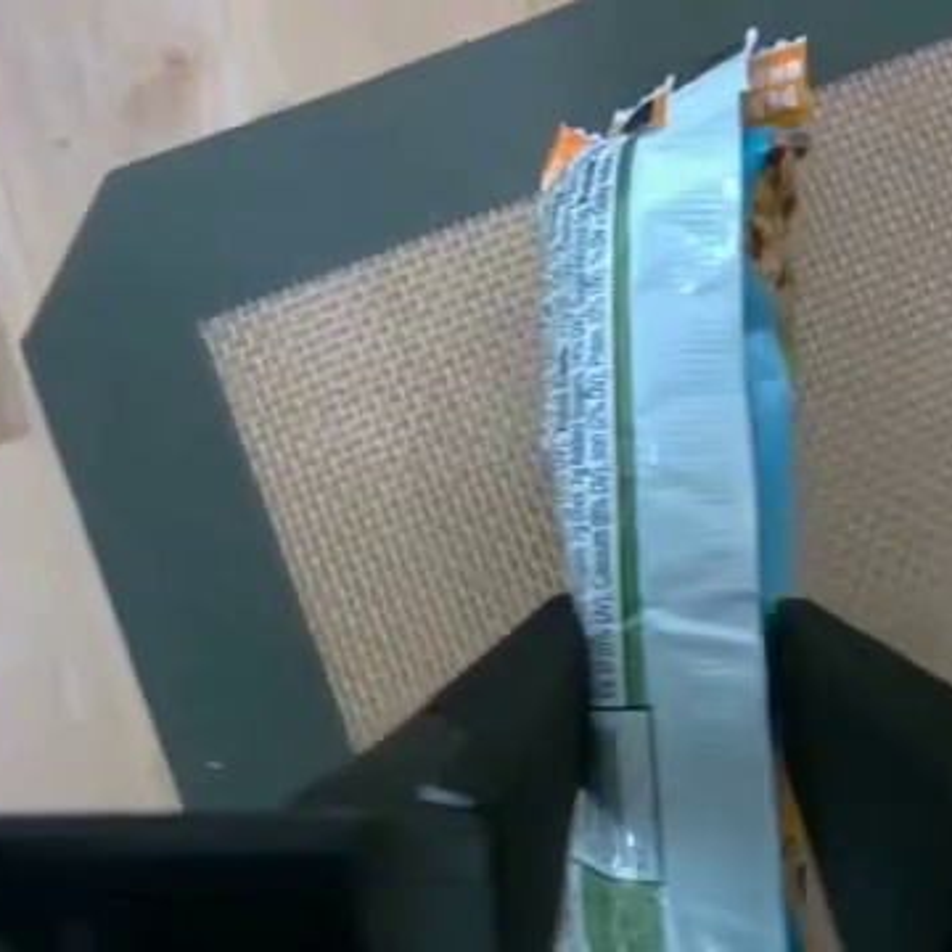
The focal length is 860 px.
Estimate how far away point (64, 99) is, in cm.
12.4
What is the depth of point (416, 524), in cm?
12.0
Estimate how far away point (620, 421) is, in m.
0.10
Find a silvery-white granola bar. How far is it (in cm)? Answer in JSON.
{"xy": [670, 503], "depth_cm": 9.7}
